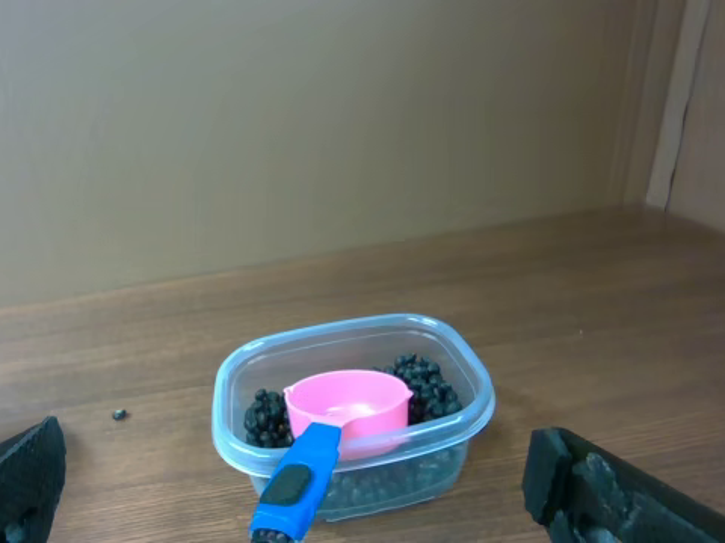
Forward gap along the gripper's pointing direction between gripper tips and the pink scoop at [354, 400]?

17.1 cm.

Exercise: find the lateral displacement from the fingertips to the pink scoop at [354, 400].

Right by 3.0 cm.

